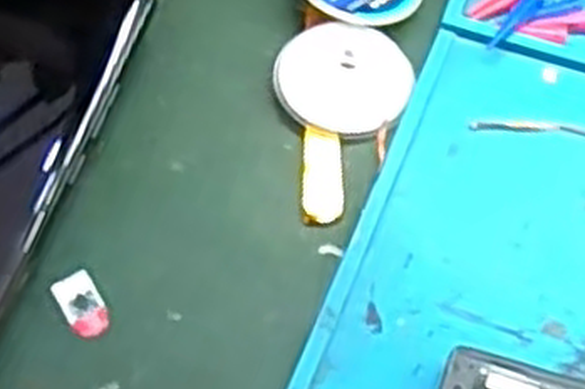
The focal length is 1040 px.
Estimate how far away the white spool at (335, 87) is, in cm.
33.7
